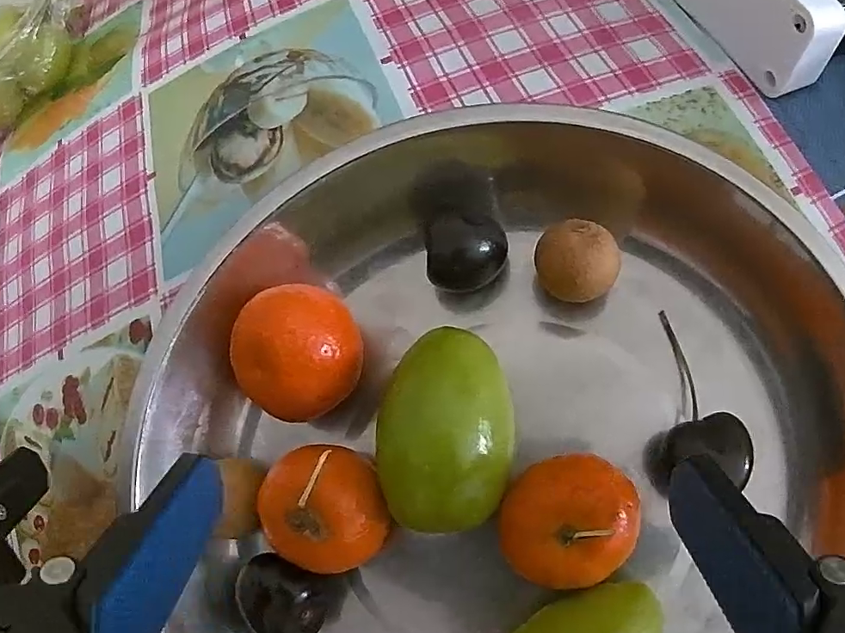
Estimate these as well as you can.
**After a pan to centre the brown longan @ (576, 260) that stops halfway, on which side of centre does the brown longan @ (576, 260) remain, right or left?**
right

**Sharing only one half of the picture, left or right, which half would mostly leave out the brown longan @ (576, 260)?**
left

